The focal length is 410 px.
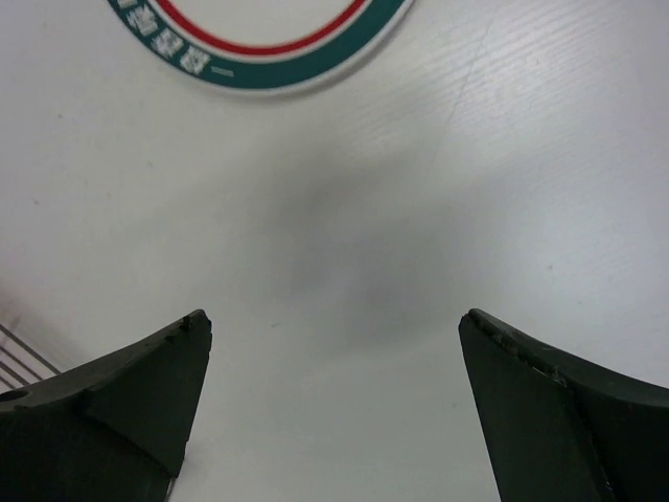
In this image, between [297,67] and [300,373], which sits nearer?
[297,67]

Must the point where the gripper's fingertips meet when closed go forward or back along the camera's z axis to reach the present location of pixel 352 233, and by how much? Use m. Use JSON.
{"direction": "forward", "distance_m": 0.124}

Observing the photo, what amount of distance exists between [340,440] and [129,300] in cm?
20.2

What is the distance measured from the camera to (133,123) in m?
0.277

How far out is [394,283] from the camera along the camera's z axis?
0.913 ft

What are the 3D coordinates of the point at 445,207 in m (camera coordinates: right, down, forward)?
(0.068, -0.031, 0.257)

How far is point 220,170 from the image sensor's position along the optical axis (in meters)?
0.276

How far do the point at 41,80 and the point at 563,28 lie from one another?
335 mm

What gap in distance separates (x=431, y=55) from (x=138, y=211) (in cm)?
22.5

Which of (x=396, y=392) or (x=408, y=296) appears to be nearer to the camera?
(x=408, y=296)

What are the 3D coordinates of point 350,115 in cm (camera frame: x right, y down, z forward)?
(0.7, -8.7, 25.1)

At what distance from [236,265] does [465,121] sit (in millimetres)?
181

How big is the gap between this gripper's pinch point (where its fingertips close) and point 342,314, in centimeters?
14.4

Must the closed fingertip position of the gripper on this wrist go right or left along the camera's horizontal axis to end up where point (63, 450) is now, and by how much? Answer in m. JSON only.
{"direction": "left", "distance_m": 0.045}

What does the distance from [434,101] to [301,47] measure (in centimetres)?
8.4

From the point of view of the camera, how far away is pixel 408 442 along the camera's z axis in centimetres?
31.6

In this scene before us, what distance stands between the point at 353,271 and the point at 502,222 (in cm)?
10.1

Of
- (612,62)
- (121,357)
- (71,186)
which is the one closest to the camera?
(121,357)

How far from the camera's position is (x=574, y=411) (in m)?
0.076

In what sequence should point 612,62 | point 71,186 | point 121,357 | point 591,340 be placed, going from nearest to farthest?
point 121,357 < point 612,62 < point 591,340 < point 71,186

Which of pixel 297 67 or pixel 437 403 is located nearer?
pixel 297 67

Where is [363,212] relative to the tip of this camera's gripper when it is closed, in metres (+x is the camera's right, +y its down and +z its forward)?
(0.018, -0.052, 0.119)

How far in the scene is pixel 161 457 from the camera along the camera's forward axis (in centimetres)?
10.5

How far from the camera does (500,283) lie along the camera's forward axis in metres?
0.266

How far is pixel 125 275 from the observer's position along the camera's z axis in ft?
1.029

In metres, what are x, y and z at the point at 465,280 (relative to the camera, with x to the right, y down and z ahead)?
(0.084, 0.016, 0.269)

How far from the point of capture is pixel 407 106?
24.4 cm
